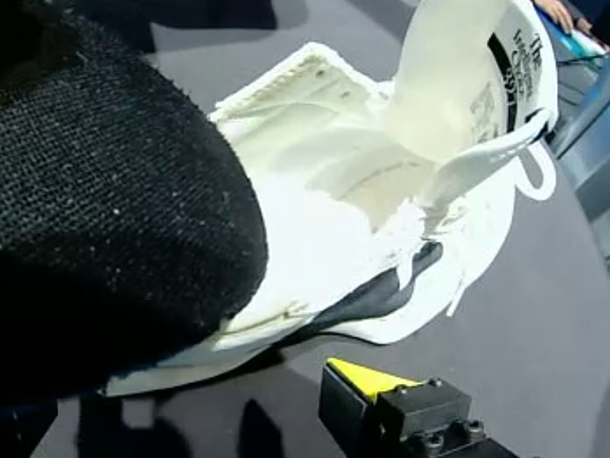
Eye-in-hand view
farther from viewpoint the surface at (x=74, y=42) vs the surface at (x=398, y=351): surface at (x=398, y=351)
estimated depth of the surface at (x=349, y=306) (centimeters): 13
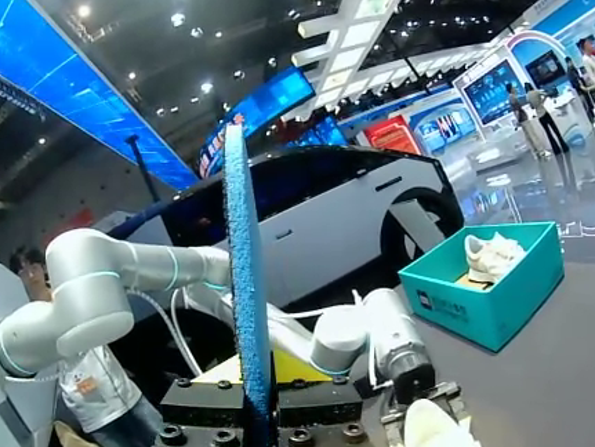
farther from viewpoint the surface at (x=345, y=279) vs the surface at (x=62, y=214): surface at (x=62, y=214)
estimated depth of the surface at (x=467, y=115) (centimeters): 638
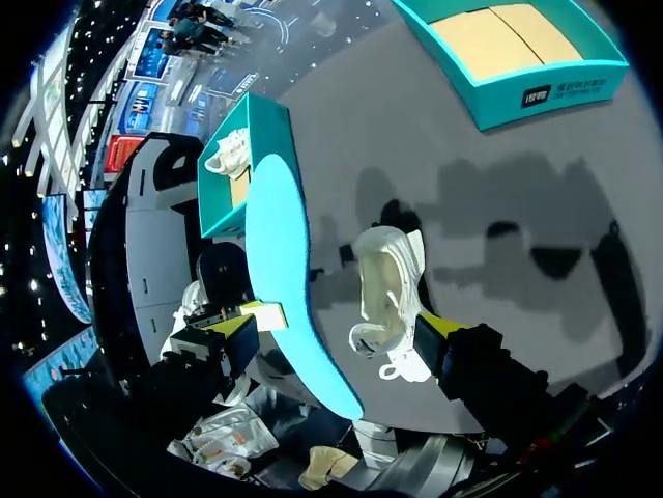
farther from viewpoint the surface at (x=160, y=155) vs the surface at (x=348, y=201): surface at (x=160, y=155)
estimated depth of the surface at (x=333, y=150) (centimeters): 46
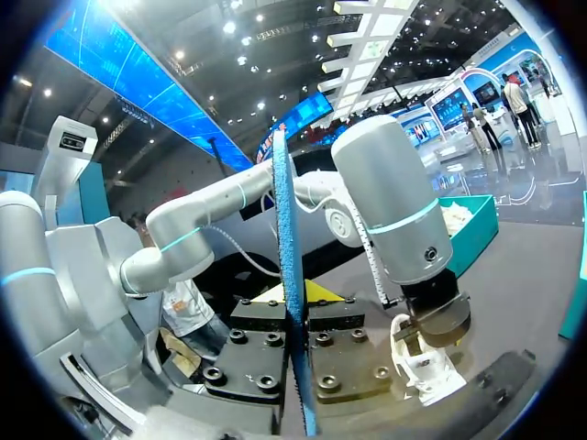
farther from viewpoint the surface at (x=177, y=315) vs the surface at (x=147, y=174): surface at (x=147, y=174)
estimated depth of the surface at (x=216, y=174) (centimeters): 592
